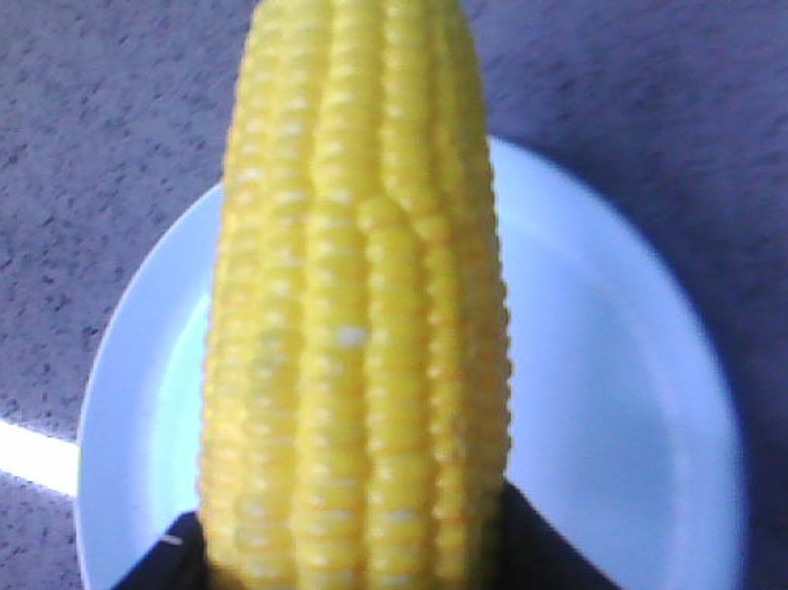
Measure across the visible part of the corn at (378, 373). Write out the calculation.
Actual size: about 4.0 cm
Opposite edges: (206, 371), (508, 375)
Size in pixels = sqrt((508 - 206)^2 + (375 - 371)^2) = 302 px
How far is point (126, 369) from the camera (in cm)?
24.5
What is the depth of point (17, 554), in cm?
27.4
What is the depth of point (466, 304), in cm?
9.6
